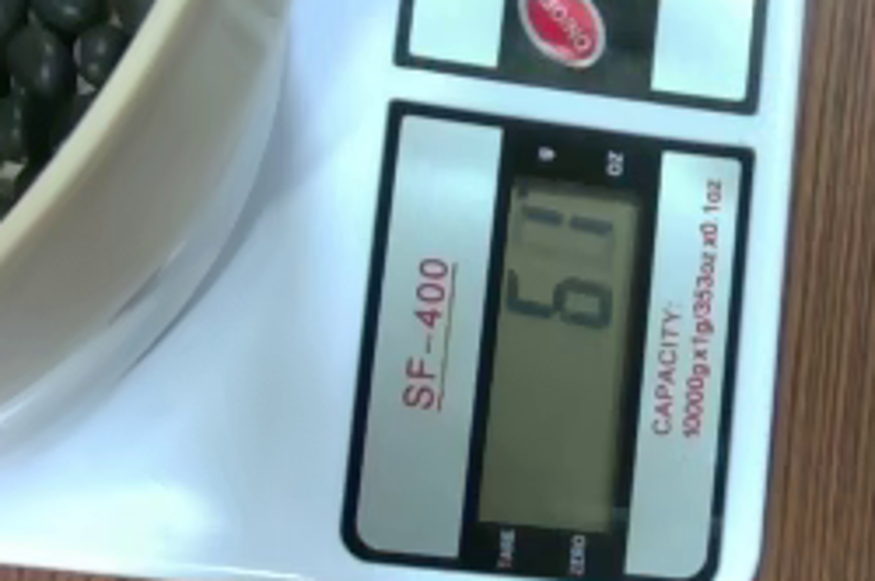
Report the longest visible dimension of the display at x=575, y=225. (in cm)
5.0
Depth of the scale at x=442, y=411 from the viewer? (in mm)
165
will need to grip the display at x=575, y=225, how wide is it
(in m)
0.020
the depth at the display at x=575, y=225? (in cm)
16.8
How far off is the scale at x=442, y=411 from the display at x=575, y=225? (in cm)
3.4
